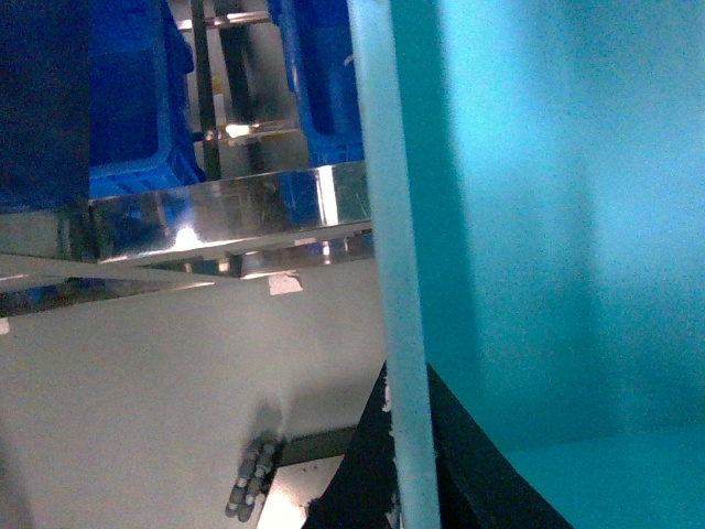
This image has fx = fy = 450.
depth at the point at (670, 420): 163 millimetres
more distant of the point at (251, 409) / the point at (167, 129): The point at (251, 409)
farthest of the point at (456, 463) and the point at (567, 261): The point at (567, 261)
